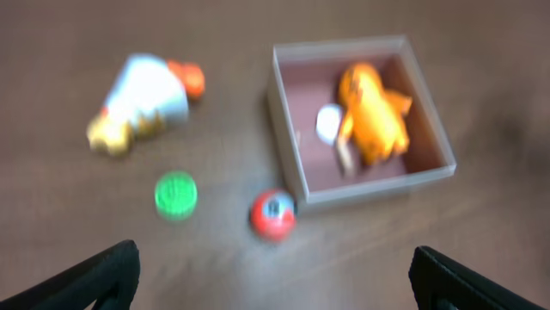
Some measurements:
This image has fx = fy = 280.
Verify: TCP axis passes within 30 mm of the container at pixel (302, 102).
no

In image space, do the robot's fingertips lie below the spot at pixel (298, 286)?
No.

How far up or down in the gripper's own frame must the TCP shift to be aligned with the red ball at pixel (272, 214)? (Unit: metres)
The TCP, moving up or down in the gripper's frame to center on the red ball at pixel (272, 214), needs to go 0.131 m down.

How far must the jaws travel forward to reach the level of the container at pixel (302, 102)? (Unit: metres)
0.362 m or so.

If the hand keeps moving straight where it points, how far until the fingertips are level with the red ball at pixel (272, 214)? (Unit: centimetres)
I'd say 19.0 cm.

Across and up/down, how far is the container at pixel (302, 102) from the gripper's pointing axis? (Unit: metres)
You'd move 0.042 m to the right and 0.045 m down.

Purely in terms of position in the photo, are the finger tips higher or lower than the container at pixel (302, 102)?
In the photo, the finger tips appear lower than the container at pixel (302, 102).

